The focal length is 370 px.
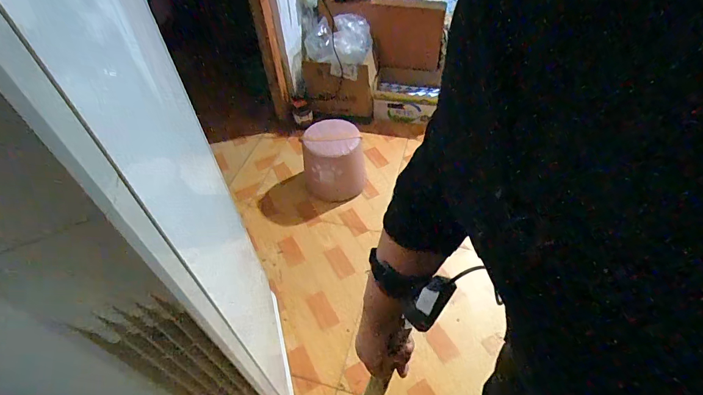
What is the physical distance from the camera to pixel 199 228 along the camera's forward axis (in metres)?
1.478

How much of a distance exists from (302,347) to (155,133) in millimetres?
898

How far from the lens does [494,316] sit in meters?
1.267

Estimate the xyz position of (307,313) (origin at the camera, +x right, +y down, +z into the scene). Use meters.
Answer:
(-0.164, 0.430, 1.381)

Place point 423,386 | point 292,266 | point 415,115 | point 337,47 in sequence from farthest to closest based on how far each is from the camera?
1. point 415,115
2. point 337,47
3. point 292,266
4. point 423,386

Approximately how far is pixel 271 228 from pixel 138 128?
661 millimetres

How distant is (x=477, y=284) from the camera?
1.294 meters

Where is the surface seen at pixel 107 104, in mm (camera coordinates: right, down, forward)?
(-800, -306, 1226)

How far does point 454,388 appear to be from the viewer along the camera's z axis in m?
1.176

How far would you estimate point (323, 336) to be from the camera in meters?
1.326

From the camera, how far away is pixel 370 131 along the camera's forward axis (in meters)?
2.138

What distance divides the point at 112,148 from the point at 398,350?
118.8cm

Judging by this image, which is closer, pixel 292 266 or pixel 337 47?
pixel 292 266

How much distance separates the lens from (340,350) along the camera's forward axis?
1293 mm

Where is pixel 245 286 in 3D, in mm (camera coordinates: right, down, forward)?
(-419, 354, 1478)

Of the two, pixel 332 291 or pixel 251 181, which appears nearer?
pixel 332 291

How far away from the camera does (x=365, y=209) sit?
1734 millimetres

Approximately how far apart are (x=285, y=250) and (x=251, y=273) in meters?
0.175

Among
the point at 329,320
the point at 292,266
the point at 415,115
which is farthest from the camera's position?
the point at 415,115

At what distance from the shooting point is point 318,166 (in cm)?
173.0

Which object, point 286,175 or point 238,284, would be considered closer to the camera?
point 238,284

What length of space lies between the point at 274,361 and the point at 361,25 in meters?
1.584

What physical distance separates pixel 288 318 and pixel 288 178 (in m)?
0.843
